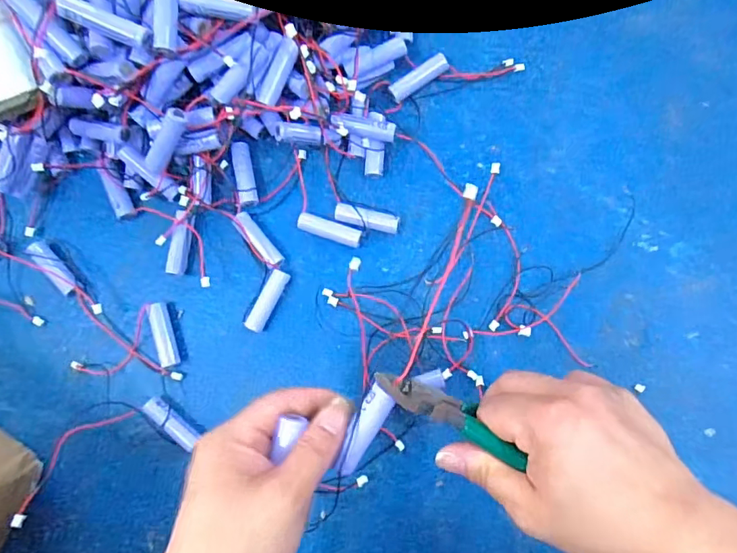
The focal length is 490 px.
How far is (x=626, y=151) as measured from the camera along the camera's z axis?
0.359 m

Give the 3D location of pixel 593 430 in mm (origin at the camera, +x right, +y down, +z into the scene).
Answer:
(96, 65, 199)

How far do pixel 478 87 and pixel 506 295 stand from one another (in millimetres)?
166

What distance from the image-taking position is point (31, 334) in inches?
16.16

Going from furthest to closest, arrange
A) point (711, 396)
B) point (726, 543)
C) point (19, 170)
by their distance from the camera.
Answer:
point (19, 170) → point (711, 396) → point (726, 543)

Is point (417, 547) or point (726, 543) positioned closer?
point (726, 543)

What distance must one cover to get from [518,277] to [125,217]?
311 millimetres

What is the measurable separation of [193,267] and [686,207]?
38.4cm

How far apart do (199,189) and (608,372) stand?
0.339 metres

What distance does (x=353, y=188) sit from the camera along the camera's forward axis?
1.272 ft

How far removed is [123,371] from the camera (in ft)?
1.295

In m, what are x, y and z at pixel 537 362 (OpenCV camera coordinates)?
(0.128, 0.065, 0.359)

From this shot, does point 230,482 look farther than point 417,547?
No

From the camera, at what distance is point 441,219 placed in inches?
14.83

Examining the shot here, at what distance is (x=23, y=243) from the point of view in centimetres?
41.1

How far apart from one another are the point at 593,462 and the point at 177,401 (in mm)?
306

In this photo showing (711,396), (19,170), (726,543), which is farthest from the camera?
(19,170)

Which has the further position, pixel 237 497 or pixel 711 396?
pixel 711 396

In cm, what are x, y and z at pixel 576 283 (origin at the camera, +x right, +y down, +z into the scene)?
(15.7, 0.5, 35.5)

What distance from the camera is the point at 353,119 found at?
376 millimetres

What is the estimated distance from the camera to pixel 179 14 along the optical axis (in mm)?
330

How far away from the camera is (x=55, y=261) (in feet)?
1.342

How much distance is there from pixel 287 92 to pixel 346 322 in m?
0.178
